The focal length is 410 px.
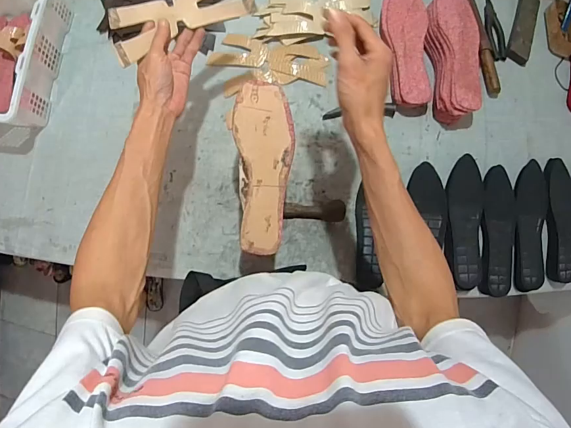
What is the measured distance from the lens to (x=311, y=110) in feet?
2.447

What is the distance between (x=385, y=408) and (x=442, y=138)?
63.1 cm

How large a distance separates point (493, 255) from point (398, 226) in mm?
389

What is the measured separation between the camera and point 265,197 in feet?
1.829

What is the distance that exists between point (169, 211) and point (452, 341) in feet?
1.818

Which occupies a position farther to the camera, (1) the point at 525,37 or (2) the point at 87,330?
(1) the point at 525,37

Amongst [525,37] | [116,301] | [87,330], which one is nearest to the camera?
[87,330]

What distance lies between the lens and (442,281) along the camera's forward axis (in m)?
0.416

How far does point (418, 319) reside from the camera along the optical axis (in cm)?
42.2

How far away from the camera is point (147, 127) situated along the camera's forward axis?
456 mm

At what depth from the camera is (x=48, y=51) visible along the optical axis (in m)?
0.679

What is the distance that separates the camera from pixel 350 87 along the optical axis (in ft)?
1.331

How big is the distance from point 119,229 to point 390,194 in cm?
29.2

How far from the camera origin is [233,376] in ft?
0.781

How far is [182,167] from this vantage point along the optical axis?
0.739 m

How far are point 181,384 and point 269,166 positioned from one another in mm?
360

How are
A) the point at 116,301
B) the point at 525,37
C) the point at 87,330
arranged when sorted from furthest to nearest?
the point at 525,37 → the point at 116,301 → the point at 87,330

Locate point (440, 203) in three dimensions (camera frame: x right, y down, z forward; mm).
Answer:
(284, -13, 702)

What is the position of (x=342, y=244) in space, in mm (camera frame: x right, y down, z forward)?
(104, 55, 727)

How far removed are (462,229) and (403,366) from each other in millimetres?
499

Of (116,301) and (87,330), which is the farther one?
(116,301)

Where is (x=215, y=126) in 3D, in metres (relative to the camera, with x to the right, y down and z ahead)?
(-0.133, -0.167, 0.749)
